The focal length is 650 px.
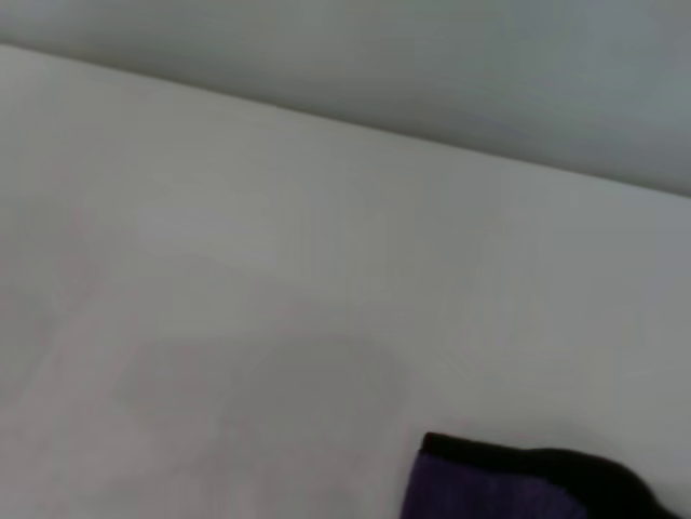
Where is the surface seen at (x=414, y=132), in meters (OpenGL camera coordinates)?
(0.040, 0.085, -0.433)

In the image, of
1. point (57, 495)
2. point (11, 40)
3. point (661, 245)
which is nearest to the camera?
point (57, 495)

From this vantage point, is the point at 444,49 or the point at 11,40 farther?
the point at 11,40

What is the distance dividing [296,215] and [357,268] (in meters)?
0.052

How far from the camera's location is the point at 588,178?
0.379m

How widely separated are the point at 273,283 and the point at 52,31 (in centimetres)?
29.8

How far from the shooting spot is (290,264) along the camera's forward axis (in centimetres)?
34.1

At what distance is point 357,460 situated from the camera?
0.273 m

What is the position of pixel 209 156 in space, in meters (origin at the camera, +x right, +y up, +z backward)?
(-0.087, 0.064, -0.399)

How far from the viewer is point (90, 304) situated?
331 millimetres

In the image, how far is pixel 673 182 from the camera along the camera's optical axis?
0.398 m

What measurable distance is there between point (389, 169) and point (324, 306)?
0.343 ft

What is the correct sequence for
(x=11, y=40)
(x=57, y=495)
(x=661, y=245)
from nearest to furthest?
(x=57, y=495) < (x=661, y=245) < (x=11, y=40)

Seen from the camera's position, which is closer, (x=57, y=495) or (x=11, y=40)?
(x=57, y=495)

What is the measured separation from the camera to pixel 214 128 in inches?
16.37

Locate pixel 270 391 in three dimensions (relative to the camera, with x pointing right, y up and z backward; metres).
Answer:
(-0.037, -0.059, -0.293)

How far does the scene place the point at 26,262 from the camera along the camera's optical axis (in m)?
0.353

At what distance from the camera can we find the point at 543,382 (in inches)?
11.84

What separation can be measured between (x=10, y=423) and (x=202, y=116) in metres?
0.218

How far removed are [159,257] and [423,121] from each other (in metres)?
0.188

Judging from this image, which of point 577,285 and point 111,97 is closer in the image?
point 577,285

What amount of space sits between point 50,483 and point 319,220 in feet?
0.589

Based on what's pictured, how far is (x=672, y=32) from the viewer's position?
0.318 m
